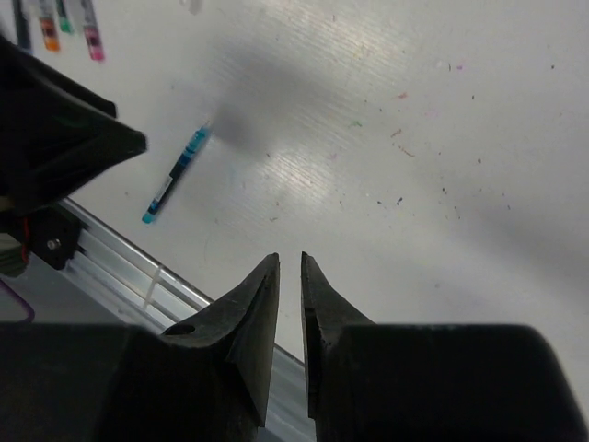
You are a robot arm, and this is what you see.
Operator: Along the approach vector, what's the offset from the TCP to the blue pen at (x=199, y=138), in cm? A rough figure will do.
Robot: 18 centimetres
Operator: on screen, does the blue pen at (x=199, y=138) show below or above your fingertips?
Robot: above
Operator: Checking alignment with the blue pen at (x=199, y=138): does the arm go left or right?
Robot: left
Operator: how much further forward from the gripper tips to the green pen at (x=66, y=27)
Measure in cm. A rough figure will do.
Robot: 28 centimetres
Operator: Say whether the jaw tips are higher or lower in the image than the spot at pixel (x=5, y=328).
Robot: higher
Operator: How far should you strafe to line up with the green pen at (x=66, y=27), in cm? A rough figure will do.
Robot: left by 22 centimetres
